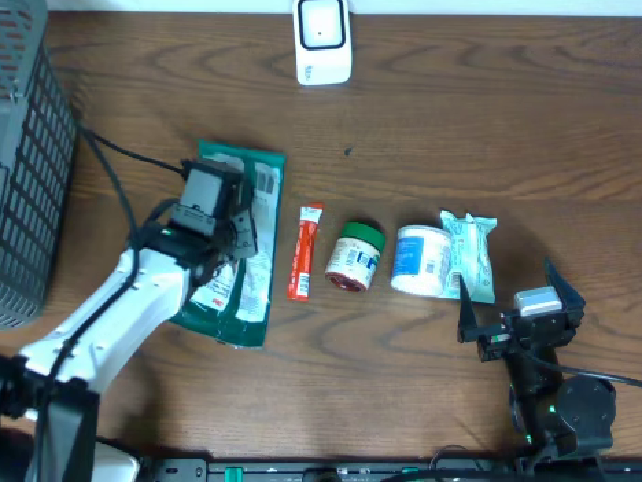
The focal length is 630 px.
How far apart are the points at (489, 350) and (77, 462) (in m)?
0.463
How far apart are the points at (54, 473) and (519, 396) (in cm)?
49.4
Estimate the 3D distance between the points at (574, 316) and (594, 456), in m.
0.150
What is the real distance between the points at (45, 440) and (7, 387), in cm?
6.5
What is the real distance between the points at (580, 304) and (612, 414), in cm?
14.2
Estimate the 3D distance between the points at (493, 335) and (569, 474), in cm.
15.6
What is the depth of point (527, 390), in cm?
67.8
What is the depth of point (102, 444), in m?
0.684
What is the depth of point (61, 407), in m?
0.418
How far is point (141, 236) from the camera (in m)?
0.608
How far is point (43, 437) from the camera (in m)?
0.419
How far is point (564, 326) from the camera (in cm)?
69.3
